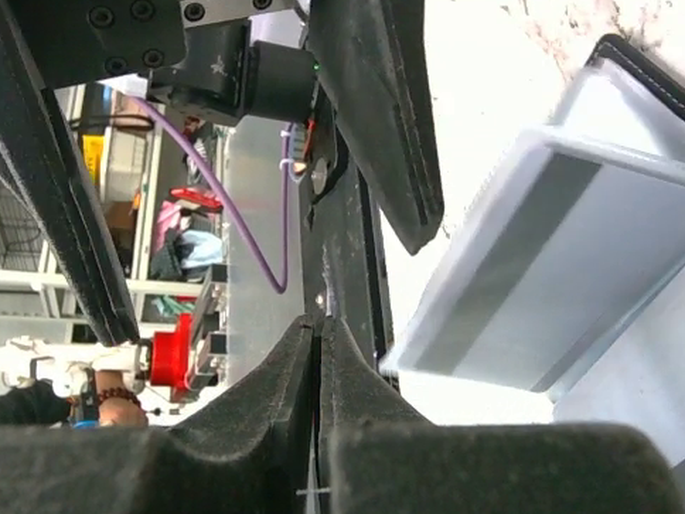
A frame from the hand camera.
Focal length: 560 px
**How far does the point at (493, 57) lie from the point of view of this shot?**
Approximately 0.252 m.

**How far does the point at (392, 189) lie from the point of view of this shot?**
Approximately 0.128 m.

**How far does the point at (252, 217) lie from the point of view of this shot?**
Approximately 0.747 m.

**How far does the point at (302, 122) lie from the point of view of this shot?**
Approximately 0.493 m.

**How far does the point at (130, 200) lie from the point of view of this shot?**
Approximately 2.415 m.

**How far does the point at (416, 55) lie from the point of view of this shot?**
Approximately 0.115 m.

